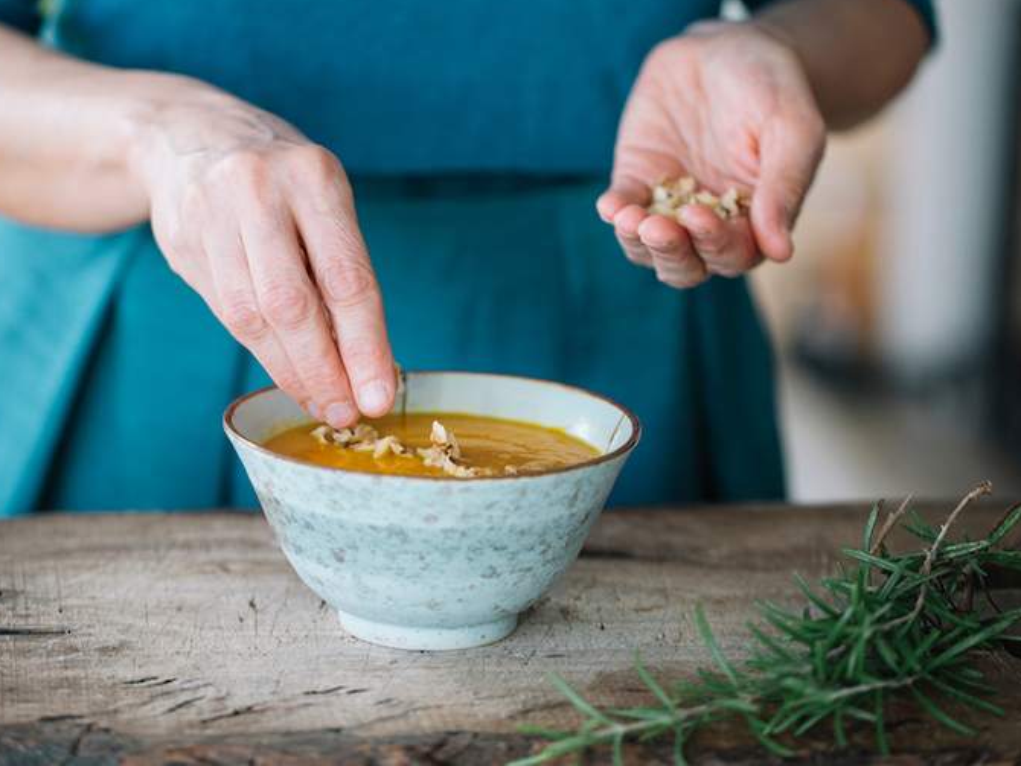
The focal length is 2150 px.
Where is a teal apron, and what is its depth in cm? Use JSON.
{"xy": [454, 299], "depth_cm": 101.0}
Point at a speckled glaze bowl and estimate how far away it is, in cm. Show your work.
Location: (435, 521)
Edge pixels: (276, 533), (608, 494)
Span in pixels = √((608 − 276)² + (533 − 494)²) = 334 px
Real span ≈ 11.6 cm
Depth = focal length × real span / span in pixels = 2150 × 11.6 / 334 = 74.7 cm
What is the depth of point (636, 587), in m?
0.833
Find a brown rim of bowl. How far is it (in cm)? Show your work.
Location: (444, 478)
Edge pixels: (227, 433), (639, 430)
Span in pixels = √((639 − 227)² + (433 − 430)²) = 412 px
Real span ≈ 14.9 cm
Depth = focal length × real span / span in pixels = 2150 × 14.9 / 412 = 77.8 cm
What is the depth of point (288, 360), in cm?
77.7
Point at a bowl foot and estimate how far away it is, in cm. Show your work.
Location: (427, 634)
Edge pixels: (343, 628), (515, 628)
Span in pixels = 515 − 343 = 172 px
Real span ≈ 6.2 cm
Depth = focal length × real span / span in pixels = 2150 × 6.2 / 172 = 77.5 cm
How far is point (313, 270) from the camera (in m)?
0.768
